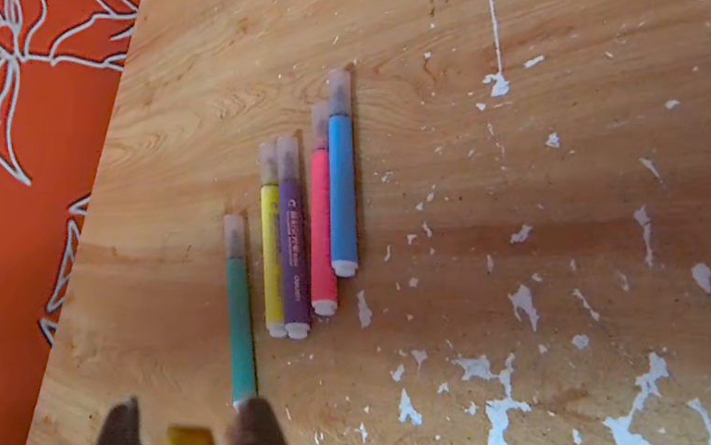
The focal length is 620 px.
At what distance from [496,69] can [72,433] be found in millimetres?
514

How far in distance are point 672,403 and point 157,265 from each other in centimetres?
41.8

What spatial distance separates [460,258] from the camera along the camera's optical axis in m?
0.354

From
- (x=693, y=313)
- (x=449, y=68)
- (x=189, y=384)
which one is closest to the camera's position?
(x=693, y=313)

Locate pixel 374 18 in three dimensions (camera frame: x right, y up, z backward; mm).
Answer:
(13, 135, -443)

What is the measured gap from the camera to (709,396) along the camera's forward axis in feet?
0.898

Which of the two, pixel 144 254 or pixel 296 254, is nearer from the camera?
pixel 296 254

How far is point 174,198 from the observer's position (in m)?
0.589

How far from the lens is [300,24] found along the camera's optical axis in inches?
19.94

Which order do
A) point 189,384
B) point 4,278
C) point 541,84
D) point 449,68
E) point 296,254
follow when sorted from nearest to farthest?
point 541,84 < point 449,68 < point 296,254 < point 189,384 < point 4,278

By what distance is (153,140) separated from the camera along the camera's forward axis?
0.651 m

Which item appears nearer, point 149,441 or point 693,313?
point 693,313

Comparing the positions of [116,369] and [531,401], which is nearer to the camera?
[531,401]

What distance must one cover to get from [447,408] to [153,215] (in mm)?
371

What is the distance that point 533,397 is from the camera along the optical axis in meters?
0.315

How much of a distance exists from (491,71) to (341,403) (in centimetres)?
19.3

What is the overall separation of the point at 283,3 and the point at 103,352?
0.363 metres

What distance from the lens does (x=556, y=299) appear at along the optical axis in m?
0.317

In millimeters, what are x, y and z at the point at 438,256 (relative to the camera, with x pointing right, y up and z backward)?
(39, -14, -364)

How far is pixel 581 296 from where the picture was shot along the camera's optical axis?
0.310 meters

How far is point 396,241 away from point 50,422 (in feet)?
1.555

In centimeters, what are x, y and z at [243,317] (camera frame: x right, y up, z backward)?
(-8.2, -6.2, -45.8)

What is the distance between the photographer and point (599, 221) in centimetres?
31.1
